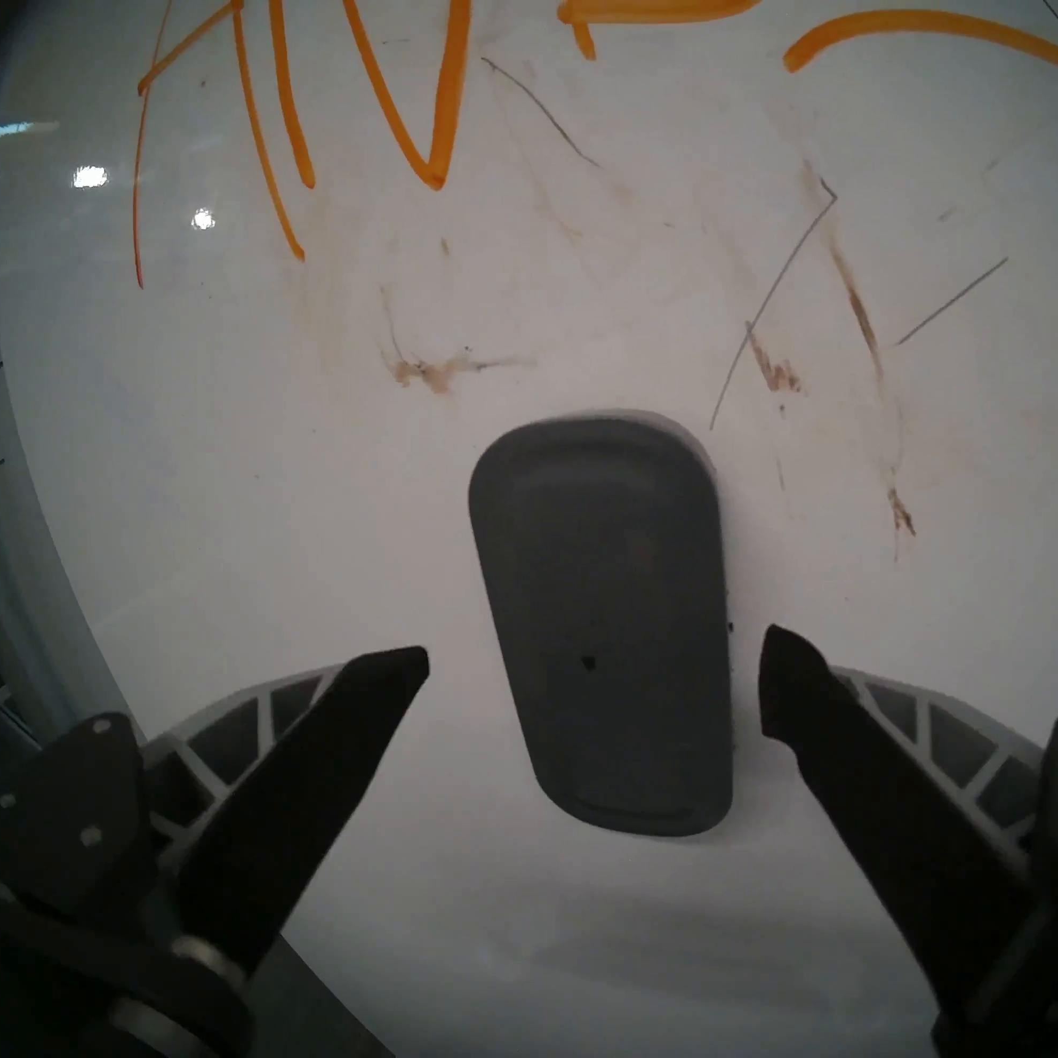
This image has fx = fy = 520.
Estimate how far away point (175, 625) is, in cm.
21.9
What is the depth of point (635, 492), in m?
0.11
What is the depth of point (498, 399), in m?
0.13
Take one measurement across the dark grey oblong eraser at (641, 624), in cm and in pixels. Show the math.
Real size ≈ 5.8 cm
Edge pixels: (498, 637), (726, 617)
Size in pixels = sqrt((726 - 498)^2 + (637 - 617)^2) = 229 px
